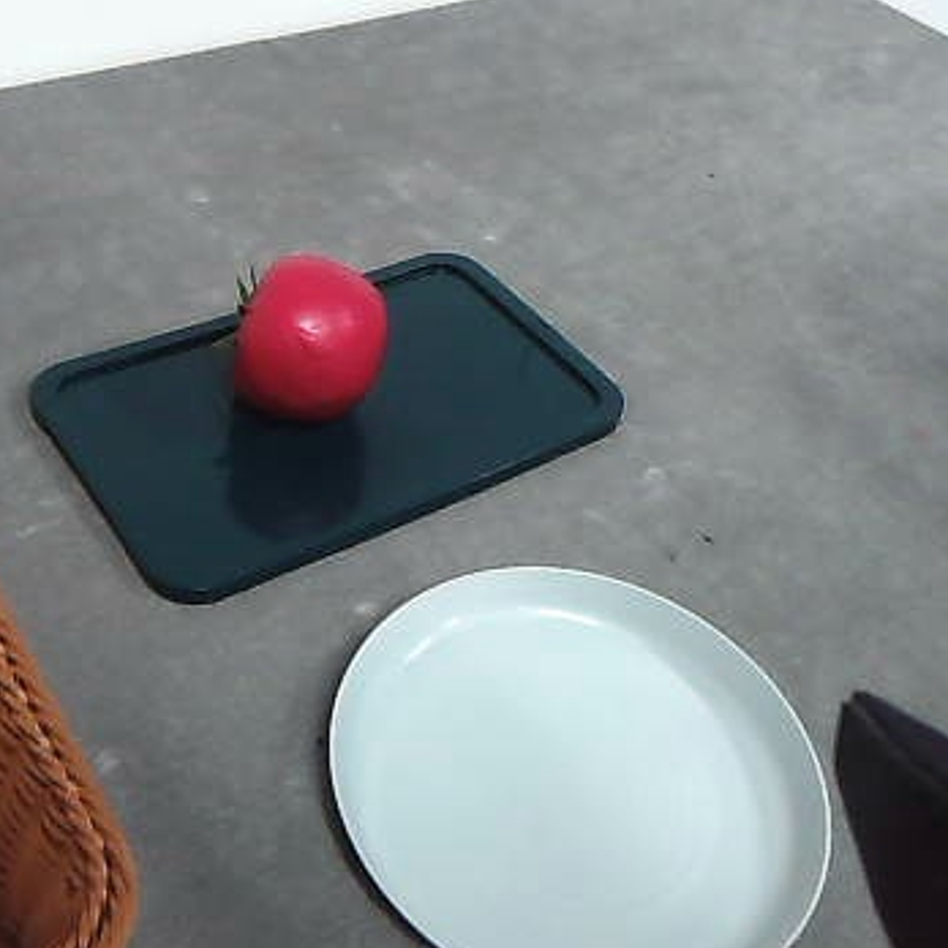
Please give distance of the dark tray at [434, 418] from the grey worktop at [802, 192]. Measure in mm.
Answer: 374
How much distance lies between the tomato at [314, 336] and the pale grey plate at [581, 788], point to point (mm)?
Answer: 233
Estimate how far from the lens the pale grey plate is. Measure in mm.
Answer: 470
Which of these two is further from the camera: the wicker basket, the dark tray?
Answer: dark tray
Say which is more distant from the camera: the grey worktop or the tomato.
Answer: grey worktop
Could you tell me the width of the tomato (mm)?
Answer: 70
